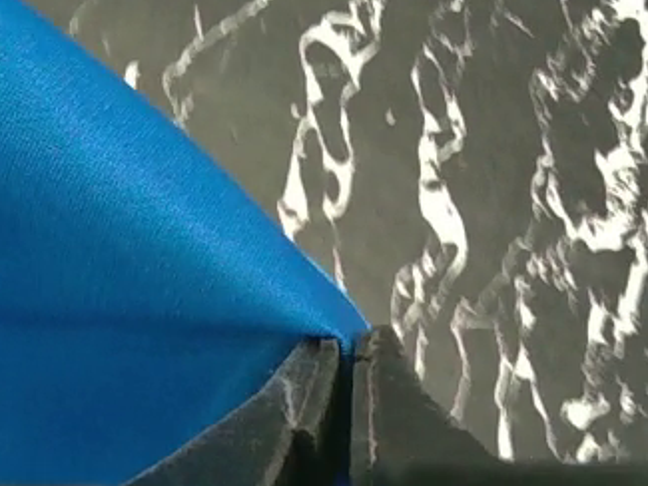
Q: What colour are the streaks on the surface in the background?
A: They're white.
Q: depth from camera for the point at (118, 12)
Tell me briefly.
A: 30.1 centimeters.
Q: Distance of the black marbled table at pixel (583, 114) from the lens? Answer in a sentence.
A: The black marbled table at pixel (583, 114) sits about 37.4 centimeters away.
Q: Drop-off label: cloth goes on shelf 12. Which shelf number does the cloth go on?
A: It goes on shelf 12.
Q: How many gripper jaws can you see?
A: There are two.
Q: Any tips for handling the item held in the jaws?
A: Keep a steady grip on the fabric's corner and move slowly so it doesn't slip or snag.
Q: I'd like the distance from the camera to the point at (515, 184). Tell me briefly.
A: 35.6 centimeters, roughly.
